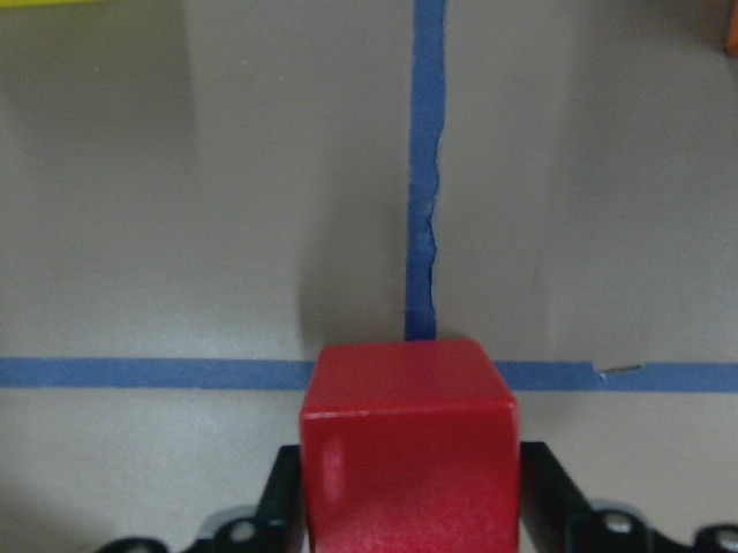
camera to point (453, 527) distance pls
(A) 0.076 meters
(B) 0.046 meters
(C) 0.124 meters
(C)
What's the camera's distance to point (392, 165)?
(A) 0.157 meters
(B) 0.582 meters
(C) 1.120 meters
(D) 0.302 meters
(A)
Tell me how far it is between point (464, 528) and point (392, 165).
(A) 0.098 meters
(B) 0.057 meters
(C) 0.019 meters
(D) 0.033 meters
(A)
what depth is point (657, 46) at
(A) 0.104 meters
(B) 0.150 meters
(B)
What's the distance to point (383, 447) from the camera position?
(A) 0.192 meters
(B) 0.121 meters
(B)
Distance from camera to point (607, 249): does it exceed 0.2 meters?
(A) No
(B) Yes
(A)
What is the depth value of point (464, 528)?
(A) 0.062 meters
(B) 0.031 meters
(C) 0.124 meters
(C)
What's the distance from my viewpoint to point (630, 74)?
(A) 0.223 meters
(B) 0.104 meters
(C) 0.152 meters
(C)
